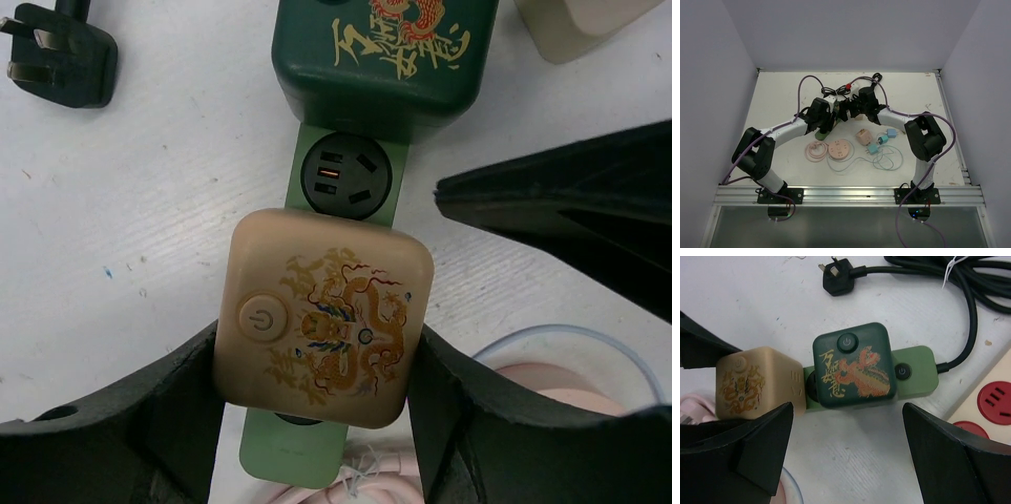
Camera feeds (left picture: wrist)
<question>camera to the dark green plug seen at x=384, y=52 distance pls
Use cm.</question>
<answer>10.6 centimeters</answer>
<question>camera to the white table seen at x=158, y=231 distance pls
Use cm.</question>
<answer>19.7 centimeters</answer>
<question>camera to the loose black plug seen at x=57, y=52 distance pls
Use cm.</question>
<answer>16.8 centimeters</answer>
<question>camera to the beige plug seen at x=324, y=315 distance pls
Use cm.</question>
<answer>11.1 centimeters</answer>
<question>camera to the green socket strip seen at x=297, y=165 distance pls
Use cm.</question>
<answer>15.7 centimeters</answer>
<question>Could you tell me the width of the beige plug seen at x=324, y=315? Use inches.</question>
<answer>2.2 inches</answer>
